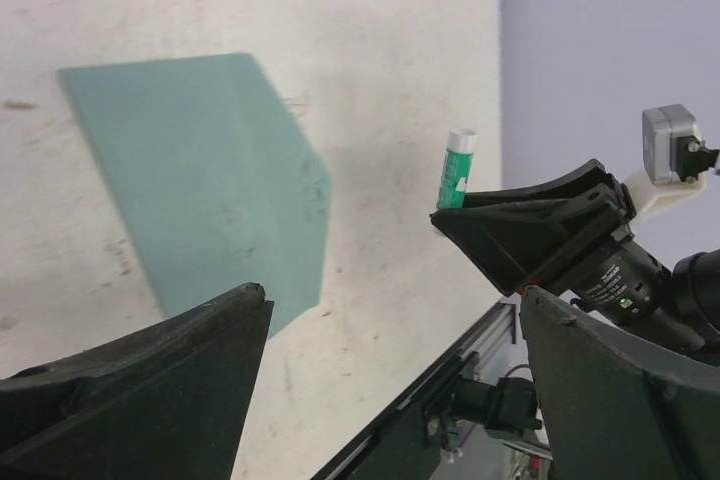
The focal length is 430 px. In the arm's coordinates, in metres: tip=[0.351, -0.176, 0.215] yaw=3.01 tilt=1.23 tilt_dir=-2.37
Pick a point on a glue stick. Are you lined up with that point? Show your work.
Glue stick: pixel (463, 135)
Spot straight below the gripper: (100, 262)
Gap right in the image ≈ 0.152 m
Gap up in the image ≈ 0.084 m
Image right, in the arm's axes = (cos(yaw), sin(yaw)) = (cos(3.01), sin(3.01)) = (-0.991, 0.131)
Image up, in the arm's axes = (-sin(yaw), cos(yaw)) = (-0.131, -0.991)
Move = gap right * image right + gap up * image up = 0.152 * (-0.991, 0.131) + 0.084 * (-0.131, -0.991) = (-0.162, -0.063) m
New position = tip + move = (0.351, -0.176) + (-0.162, -0.063) = (0.189, -0.239) m
Distance to move = sqrt((-0.162)^2 + (-0.063)^2) = 0.174 m
Lined up (within 0.02 m)? 0.174 >= 0.02, so no
